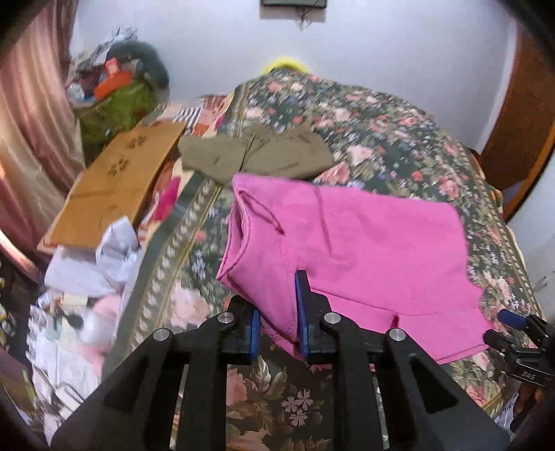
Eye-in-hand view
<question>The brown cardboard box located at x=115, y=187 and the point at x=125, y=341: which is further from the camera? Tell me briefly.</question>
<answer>I'd go with the brown cardboard box located at x=115, y=187.</answer>
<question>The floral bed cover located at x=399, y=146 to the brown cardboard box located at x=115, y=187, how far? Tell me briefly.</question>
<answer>Approximately 69.0 cm.</answer>
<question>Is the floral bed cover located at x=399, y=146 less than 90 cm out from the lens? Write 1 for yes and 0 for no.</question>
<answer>1</answer>
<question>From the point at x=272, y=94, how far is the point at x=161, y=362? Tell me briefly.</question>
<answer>Best guess: 70.2 cm.</answer>
